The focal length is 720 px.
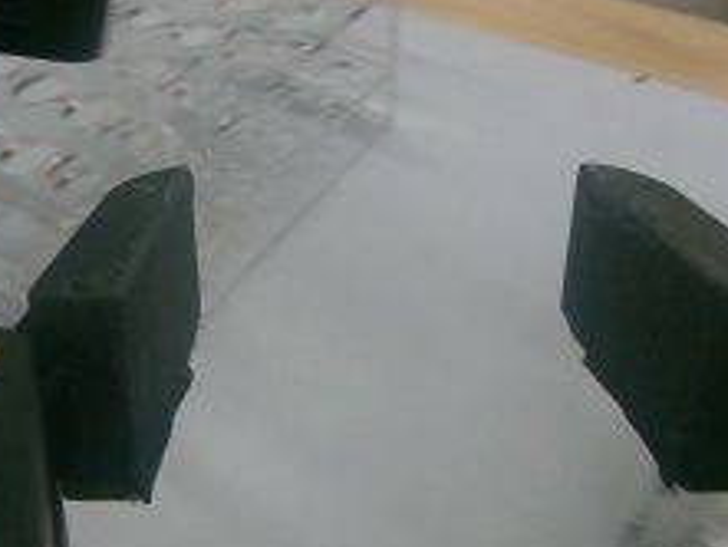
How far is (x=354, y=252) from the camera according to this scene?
0.263 meters

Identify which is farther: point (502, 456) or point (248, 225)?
point (248, 225)

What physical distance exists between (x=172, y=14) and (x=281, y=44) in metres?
0.045

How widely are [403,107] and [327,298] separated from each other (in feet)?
0.363

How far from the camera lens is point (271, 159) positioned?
0.253m

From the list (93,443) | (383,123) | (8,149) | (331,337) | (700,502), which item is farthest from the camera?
(383,123)

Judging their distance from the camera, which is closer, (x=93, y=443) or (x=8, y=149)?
(x=93, y=443)

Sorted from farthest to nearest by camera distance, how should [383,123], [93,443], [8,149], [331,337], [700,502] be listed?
1. [383,123]
2. [331,337]
3. [8,149]
4. [700,502]
5. [93,443]

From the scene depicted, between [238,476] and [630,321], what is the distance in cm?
14.8

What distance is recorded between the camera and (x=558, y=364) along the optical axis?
233 mm

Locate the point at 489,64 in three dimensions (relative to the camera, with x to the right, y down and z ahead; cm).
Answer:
(5.9, -9.9, 33.6)

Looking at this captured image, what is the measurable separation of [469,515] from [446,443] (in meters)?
0.022

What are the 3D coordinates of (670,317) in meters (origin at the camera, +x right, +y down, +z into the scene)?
(0.034, 0.005, 0.083)

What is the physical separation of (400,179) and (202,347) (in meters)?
0.105

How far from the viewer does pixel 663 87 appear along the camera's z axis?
1.056 feet

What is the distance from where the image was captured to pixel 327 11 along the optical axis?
240 millimetres

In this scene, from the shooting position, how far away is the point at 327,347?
23.8 cm

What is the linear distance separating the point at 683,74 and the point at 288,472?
288 mm

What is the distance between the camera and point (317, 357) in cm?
23.6

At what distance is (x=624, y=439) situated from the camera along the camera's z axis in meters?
0.217

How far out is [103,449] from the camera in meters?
0.076

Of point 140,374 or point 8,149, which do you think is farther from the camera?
point 8,149

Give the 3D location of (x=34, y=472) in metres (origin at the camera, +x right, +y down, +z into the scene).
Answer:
(-0.026, 0.016, 0.056)
